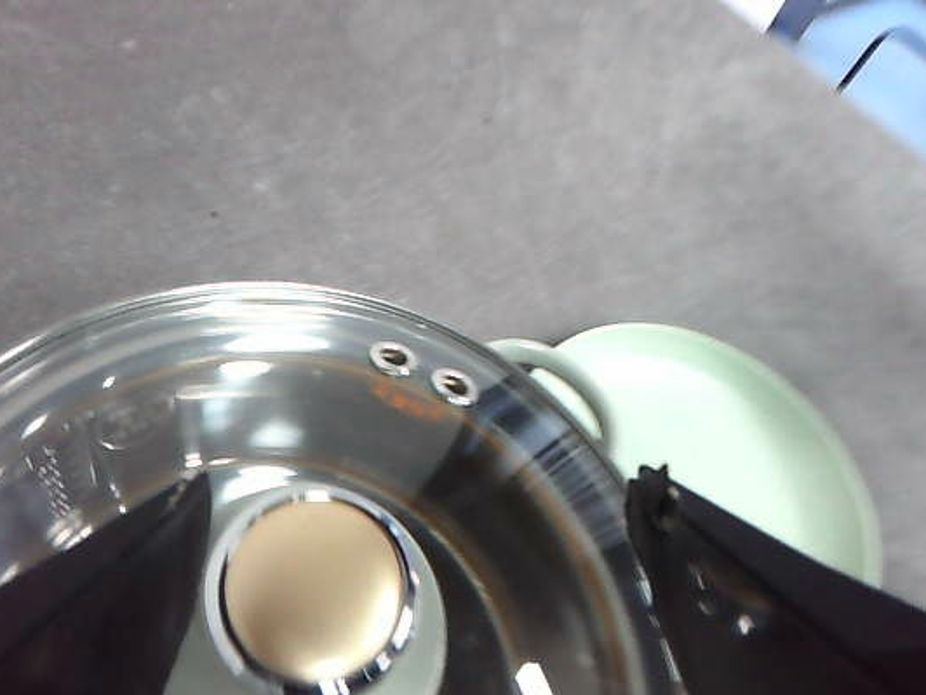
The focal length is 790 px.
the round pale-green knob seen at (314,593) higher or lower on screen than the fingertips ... lower
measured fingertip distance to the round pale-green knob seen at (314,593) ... 5.3 cm
